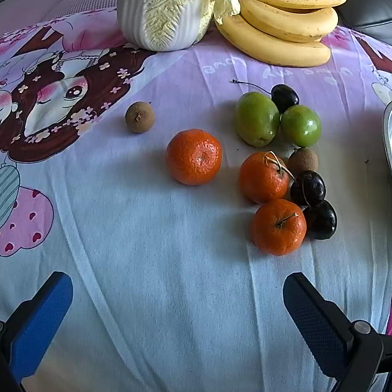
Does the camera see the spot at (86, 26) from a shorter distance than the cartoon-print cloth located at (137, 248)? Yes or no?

no

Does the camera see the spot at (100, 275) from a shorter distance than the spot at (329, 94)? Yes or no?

yes

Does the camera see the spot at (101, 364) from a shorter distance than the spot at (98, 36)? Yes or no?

yes

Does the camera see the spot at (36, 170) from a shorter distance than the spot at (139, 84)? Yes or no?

yes

